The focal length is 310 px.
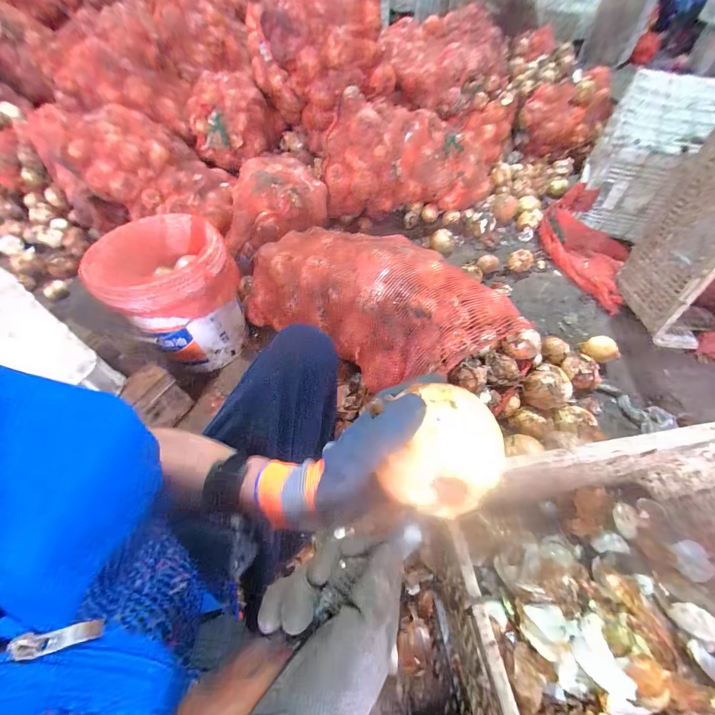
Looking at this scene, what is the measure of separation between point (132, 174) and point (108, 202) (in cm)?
16.9

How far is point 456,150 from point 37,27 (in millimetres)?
1810

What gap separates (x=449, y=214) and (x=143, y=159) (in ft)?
3.74

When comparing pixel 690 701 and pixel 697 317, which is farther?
pixel 697 317

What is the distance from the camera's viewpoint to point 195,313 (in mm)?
714

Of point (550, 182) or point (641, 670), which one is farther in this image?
point (550, 182)

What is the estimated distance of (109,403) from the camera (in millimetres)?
249

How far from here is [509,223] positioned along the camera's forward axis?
129.8 cm

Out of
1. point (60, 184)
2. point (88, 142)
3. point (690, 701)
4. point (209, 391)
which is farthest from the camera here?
point (60, 184)

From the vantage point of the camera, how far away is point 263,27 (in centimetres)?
110.5

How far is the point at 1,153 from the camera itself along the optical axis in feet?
4.27

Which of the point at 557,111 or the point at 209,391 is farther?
the point at 557,111

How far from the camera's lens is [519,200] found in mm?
1280

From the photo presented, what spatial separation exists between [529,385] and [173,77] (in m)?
1.64

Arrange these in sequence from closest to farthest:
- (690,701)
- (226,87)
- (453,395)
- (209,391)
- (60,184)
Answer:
(453,395) < (690,701) < (209,391) < (226,87) < (60,184)

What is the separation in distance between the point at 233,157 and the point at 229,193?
25.4cm

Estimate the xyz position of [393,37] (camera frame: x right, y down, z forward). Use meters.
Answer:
(0.155, -1.370, 1.340)

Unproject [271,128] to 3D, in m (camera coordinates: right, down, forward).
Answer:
(-0.319, -0.853, 1.165)

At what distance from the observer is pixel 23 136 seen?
1267mm

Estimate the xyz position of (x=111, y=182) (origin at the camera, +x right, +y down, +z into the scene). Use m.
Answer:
(-0.815, -0.579, 1.036)

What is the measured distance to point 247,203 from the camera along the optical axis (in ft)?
3.42

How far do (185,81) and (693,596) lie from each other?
6.783ft

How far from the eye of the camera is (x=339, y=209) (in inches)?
47.94
